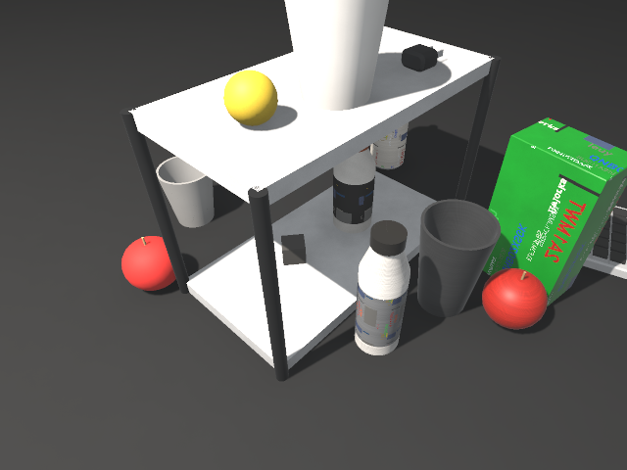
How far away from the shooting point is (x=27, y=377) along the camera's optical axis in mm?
435

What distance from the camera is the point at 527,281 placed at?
42.9 centimetres

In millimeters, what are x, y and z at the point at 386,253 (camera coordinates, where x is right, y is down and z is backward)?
(59, 15, -355)

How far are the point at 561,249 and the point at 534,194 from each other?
0.194 feet

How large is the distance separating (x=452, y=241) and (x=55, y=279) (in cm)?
44.9

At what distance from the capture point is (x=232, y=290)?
488mm

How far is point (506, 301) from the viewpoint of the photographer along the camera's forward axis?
0.42 metres

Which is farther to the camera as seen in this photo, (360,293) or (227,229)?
(227,229)

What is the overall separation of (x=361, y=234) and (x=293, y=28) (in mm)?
276

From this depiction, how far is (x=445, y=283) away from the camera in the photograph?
42.9 centimetres

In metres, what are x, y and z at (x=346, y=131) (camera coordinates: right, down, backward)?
(0.025, -0.078, -0.337)

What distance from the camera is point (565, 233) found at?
407mm

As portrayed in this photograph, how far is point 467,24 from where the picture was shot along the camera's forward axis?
1.20 meters

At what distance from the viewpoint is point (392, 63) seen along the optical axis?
1.432 feet

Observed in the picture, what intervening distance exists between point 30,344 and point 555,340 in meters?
0.53

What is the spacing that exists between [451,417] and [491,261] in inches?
7.54

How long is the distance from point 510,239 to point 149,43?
3.271 ft

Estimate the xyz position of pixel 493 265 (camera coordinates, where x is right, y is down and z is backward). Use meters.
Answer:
(0.207, 0.035, -0.502)

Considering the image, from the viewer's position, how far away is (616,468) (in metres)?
0.35
